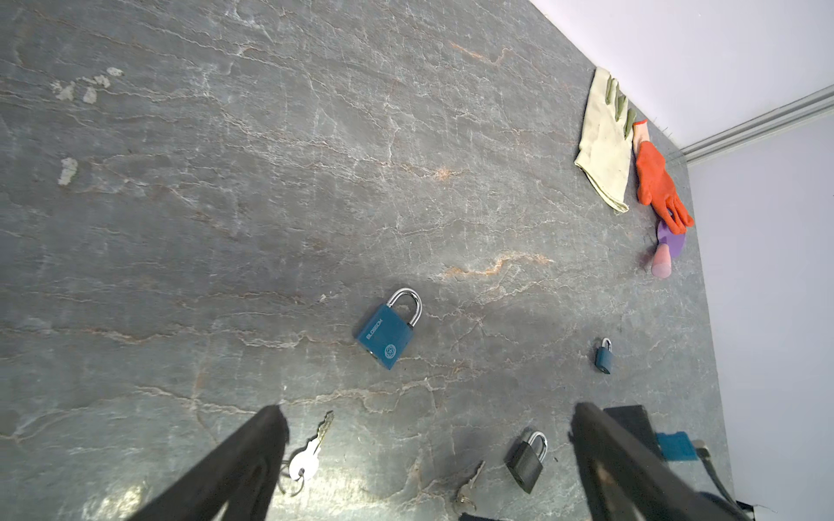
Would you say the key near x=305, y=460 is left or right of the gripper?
left
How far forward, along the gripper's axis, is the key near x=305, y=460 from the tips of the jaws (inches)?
about 2.4 in
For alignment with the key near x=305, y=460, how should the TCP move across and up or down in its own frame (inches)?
3.1 in to the left, 4.8 in down
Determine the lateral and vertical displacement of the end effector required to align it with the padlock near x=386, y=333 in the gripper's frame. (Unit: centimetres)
2.6 cm to the left, 7.0 cm down
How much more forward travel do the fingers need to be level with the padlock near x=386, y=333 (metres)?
about 0.123 m
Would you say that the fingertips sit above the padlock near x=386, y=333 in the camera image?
no
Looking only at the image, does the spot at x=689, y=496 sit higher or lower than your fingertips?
lower
